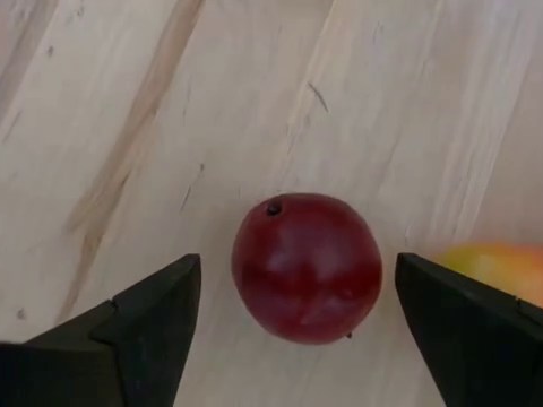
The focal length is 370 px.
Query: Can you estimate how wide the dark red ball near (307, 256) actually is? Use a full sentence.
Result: A grasp on the dark red ball near (307, 256) requires a jaw opening of about 1.8 inches.
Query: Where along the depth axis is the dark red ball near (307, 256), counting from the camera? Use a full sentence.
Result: Along the camera's viewing axis, the dark red ball near (307, 256) is 4.0 inches out.
